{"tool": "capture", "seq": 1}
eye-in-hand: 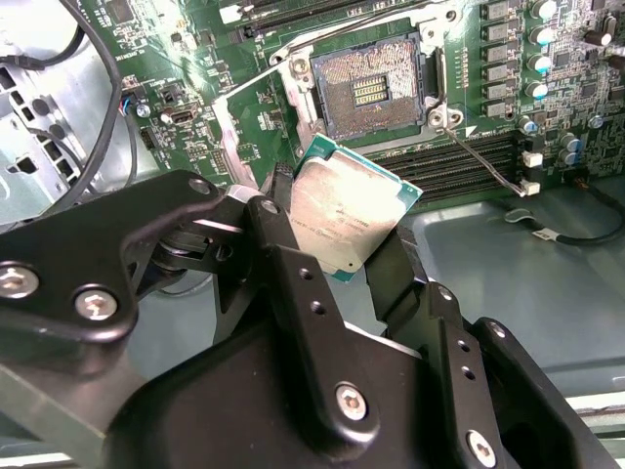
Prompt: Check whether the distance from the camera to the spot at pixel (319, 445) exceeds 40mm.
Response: yes

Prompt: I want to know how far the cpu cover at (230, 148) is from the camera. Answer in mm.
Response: 184

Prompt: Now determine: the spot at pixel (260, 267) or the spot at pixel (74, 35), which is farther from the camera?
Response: spot at pixel (74, 35)

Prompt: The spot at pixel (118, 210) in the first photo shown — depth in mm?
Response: 86

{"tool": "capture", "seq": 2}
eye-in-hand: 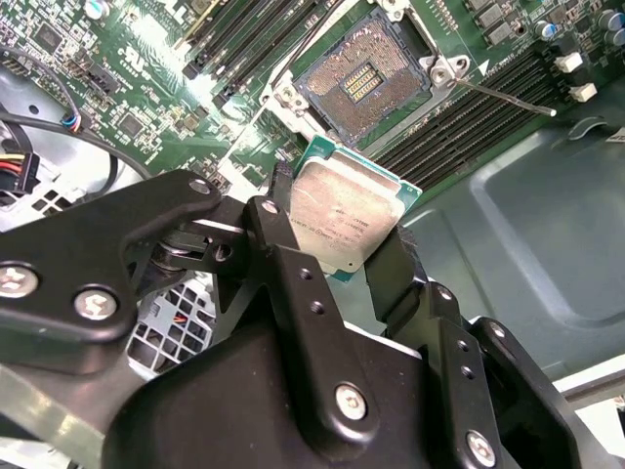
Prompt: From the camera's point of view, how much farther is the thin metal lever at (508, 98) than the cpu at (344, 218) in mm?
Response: 30

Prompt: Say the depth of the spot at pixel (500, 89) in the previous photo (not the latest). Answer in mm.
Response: 217

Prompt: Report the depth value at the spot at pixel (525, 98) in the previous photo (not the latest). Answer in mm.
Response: 222

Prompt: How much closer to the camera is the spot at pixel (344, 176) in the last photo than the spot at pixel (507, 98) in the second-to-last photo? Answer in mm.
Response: 78

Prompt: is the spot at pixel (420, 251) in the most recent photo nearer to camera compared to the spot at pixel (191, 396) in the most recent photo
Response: no

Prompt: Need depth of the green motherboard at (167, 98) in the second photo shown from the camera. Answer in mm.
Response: 225

